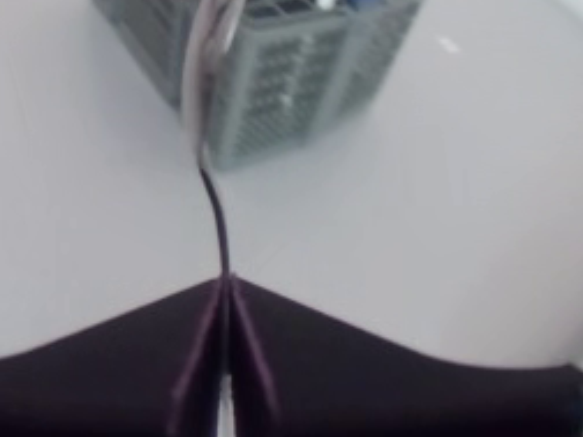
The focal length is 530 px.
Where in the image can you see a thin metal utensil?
(200,77)

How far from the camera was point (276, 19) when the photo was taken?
238 millimetres

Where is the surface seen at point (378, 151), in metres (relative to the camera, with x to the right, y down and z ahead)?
(0.063, -0.047, 0.375)

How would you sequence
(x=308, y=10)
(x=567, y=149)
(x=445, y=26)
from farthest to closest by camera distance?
1. (x=445, y=26)
2. (x=567, y=149)
3. (x=308, y=10)

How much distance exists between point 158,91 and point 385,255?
189 millimetres

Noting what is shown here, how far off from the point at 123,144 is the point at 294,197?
0.379 feet

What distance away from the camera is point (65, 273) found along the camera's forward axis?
0.272m

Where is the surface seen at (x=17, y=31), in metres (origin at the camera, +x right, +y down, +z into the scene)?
(-0.214, -0.144, 0.352)

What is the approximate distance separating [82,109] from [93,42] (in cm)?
7.0

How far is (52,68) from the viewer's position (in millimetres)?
342

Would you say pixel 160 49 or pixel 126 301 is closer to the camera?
pixel 126 301

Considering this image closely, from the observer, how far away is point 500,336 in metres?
0.318

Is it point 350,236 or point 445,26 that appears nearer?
point 350,236

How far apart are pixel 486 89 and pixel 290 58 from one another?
0.851 feet

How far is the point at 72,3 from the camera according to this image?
382 millimetres

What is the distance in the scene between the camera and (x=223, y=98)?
28.1 centimetres

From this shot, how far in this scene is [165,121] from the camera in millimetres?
342

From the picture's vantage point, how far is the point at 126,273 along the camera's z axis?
11.07 inches
